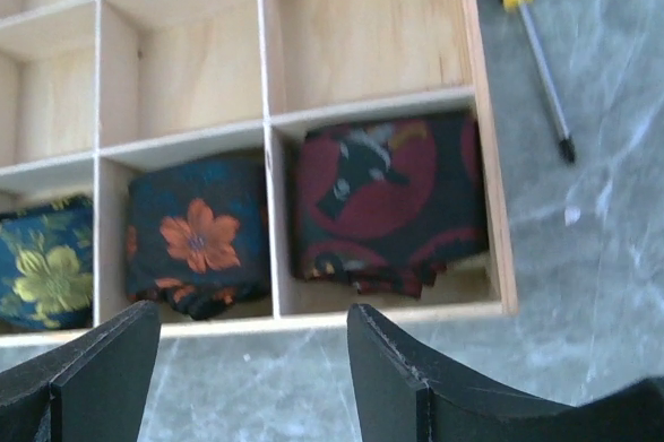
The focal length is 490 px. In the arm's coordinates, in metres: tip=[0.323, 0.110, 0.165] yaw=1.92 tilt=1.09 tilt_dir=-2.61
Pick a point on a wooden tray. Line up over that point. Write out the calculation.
Wooden tray: at (44, 89)
Where the gripper would land: (325, 326)
Offset right in the image ≈ -0.226 m
Offset up in the image ≈ 0.184 m
Image right, in the arm's axes = (cos(yaw), sin(yaw)) = (cos(1.92), sin(1.92)) = (-0.342, 0.940)
Image up, in the arm's axes = (-sin(yaw), cos(yaw)) = (-0.940, -0.342)
Move = offset right × image right + offset up × image up = -0.226 × (-0.342, 0.940) + 0.184 × (-0.940, -0.342) = (-0.096, -0.275) m
New position = tip + move = (0.323, 0.110) + (-0.096, -0.275) = (0.227, -0.165) m
Length of the move = √((-0.096)² + (-0.275)²) = 0.291 m
Lined up to begin with (within 0.02 m)? 0.291 ≥ 0.02, so no
